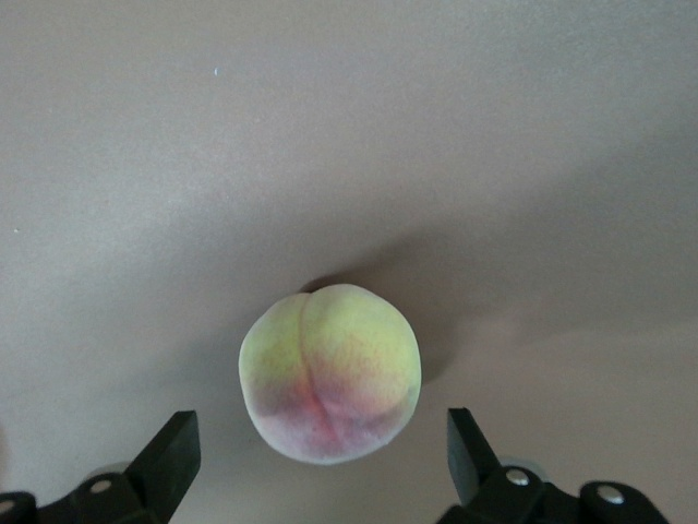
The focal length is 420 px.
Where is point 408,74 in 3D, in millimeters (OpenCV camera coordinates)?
(23, -77, 172)

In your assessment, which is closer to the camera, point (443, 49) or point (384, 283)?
point (443, 49)

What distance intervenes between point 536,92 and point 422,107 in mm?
45

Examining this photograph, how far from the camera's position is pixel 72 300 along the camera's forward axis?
23.9 cm

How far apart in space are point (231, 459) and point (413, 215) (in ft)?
0.62

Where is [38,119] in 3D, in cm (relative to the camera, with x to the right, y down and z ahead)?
(-15.4, -7.1, 20.5)

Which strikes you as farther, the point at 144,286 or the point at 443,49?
the point at 144,286

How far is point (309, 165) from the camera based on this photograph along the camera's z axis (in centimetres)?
19.1

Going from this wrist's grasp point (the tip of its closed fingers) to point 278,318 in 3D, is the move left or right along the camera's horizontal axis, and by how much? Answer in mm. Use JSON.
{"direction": "left", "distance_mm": 20}

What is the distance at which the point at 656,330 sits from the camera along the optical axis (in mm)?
191

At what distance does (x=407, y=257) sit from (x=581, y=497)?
0.12 metres

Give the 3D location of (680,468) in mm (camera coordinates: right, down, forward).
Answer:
(167, 104, 213)

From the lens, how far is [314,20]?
0.17m

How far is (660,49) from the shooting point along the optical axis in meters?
0.16

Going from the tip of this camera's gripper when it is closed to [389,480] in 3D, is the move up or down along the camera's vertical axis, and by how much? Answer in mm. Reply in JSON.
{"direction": "down", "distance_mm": 67}

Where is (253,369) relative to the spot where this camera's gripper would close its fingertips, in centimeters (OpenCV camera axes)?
(-2.9, -1.7, 0.7)

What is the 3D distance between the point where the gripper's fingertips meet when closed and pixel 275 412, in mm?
19

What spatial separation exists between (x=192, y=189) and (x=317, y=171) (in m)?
0.06

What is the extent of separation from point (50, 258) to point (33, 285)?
0.02 meters

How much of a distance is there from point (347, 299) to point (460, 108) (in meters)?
0.09

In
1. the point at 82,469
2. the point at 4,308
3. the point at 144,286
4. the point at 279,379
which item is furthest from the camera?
the point at 82,469

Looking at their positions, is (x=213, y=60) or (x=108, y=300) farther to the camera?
(x=108, y=300)

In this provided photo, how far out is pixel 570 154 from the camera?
6.80 inches

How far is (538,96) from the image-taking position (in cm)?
16.7

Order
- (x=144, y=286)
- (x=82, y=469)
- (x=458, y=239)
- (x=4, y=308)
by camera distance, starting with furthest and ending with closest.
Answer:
(x=82, y=469)
(x=4, y=308)
(x=144, y=286)
(x=458, y=239)

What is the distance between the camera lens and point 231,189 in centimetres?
20.1

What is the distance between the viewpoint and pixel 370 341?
163 mm
